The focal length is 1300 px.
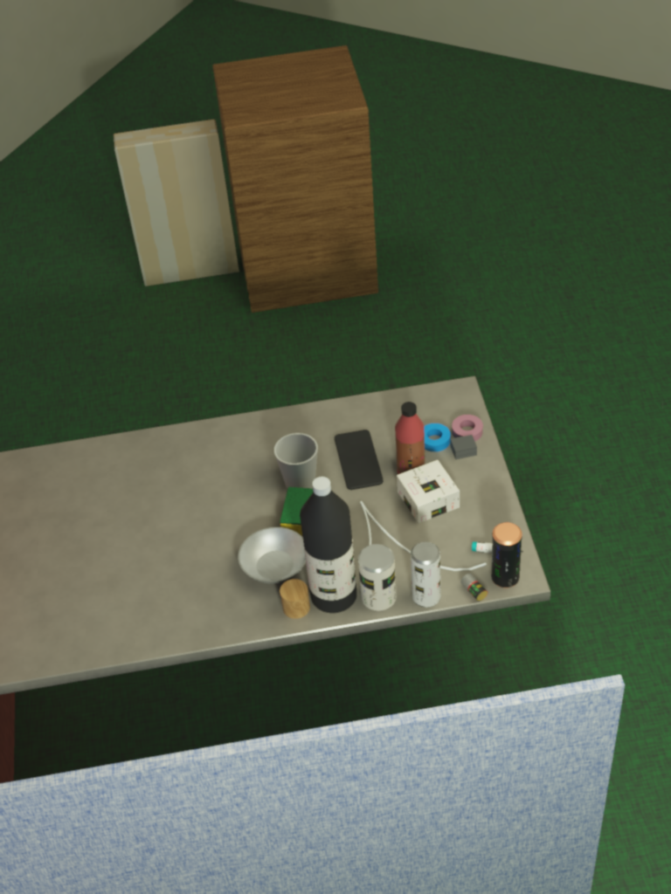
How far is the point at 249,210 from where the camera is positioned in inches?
153.21

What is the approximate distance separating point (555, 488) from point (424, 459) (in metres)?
1.049

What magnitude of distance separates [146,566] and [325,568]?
0.405 meters

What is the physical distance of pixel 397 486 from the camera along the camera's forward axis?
259.5 cm

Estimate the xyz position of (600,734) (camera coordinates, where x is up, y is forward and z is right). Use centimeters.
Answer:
(-47.1, 212.4, 43.4)

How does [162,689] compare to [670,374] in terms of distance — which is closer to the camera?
[162,689]

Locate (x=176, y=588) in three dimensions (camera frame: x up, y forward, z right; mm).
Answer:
(-271, 2478, -304)

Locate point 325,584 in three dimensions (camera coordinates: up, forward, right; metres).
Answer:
(-0.249, 2.352, -0.018)

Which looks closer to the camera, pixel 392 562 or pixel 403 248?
pixel 392 562

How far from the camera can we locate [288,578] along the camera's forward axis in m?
2.434

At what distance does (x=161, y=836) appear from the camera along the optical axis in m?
2.132

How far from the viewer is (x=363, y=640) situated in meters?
3.258

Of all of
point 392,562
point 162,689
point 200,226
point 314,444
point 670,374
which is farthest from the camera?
point 200,226

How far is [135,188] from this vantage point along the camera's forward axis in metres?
4.029

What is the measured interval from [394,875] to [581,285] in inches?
91.32

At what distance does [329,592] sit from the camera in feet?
7.767

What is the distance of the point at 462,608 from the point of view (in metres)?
2.409

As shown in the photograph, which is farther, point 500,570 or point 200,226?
point 200,226

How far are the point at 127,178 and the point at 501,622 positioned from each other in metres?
1.808

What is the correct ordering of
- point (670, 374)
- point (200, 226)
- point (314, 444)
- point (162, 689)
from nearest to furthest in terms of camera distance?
point (314, 444)
point (162, 689)
point (670, 374)
point (200, 226)

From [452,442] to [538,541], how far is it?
2.861ft

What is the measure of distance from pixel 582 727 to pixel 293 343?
2173 mm

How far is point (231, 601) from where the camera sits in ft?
8.029
